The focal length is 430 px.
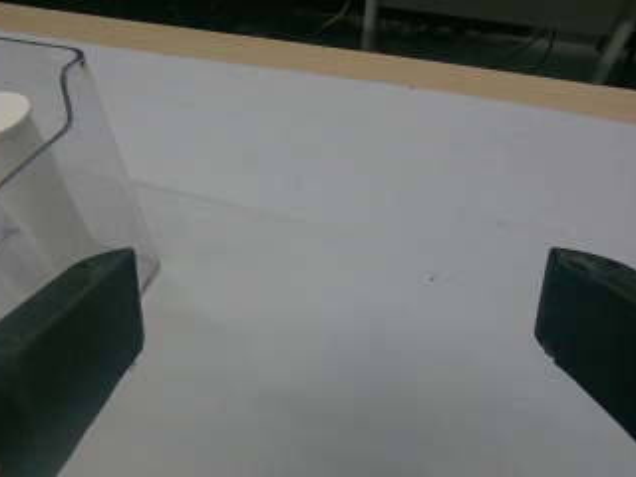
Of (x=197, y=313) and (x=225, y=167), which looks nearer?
(x=197, y=313)

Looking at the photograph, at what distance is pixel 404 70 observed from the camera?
14.72 inches

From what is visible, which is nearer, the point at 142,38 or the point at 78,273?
the point at 78,273

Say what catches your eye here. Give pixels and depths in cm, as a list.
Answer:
- box (90, 120): 13.0 cm

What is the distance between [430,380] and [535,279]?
0.074m

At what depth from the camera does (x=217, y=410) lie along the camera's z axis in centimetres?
15.5

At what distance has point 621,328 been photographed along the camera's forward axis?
72 millimetres

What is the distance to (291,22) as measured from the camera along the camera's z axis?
1.636 m

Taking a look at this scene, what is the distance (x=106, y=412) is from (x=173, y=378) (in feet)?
0.085

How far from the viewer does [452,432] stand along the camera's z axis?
0.153 metres

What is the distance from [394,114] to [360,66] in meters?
0.117

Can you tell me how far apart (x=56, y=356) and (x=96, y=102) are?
0.097 meters

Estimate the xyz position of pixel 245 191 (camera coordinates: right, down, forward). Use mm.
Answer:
(-40, -25, 234)

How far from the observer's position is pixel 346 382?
16.4 centimetres

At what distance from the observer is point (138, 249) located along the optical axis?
0.577 ft

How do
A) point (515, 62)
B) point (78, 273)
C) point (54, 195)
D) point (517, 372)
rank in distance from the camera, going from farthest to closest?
point (515, 62)
point (517, 372)
point (54, 195)
point (78, 273)

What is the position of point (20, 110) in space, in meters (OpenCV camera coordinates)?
(-0.091, -0.039, 0.127)

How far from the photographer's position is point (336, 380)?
164 millimetres
